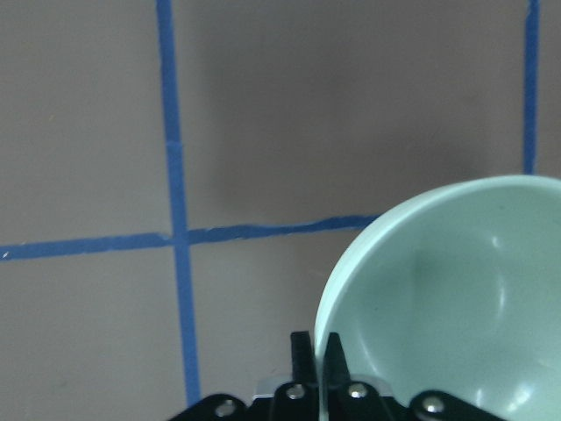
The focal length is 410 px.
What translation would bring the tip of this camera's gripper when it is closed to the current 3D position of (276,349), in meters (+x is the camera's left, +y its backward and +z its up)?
(0.017, -0.122, -0.038)

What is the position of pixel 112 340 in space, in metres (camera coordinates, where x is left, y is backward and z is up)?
(0.113, -0.271, -0.086)

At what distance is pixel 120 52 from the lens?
24.8 cm

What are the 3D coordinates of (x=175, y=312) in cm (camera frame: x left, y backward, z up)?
(7.2, -27.2, -6.7)

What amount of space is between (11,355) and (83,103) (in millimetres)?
171

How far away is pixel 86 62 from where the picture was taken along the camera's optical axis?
0.25 meters

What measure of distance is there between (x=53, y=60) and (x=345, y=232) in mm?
212

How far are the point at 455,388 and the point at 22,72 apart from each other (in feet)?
0.97

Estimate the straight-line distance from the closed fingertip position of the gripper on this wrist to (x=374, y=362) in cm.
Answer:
4.6

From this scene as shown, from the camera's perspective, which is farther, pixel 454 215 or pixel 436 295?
pixel 436 295

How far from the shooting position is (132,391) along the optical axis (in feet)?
0.91

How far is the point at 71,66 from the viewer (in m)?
0.25

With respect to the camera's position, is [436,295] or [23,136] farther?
[23,136]

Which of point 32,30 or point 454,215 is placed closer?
point 454,215

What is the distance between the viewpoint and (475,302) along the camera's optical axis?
19.4cm

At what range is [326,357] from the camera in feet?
0.45

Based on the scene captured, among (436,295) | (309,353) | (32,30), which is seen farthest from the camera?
(32,30)

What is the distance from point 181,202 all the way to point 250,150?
0.182ft

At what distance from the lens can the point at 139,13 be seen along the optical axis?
0.807 ft

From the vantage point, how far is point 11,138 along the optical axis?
0.815ft

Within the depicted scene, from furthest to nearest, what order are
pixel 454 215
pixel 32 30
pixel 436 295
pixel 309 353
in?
pixel 32 30, pixel 436 295, pixel 454 215, pixel 309 353

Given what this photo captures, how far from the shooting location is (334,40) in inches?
10.17

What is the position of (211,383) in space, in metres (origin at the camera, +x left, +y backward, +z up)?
(0.049, -0.281, -0.119)

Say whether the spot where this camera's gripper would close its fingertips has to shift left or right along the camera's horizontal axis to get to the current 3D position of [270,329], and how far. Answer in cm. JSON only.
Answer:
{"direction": "left", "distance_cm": 2.1}

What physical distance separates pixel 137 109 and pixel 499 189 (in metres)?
0.21

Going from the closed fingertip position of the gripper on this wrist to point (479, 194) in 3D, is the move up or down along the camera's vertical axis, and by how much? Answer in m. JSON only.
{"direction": "up", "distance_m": 0.064}

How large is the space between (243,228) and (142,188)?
0.07m
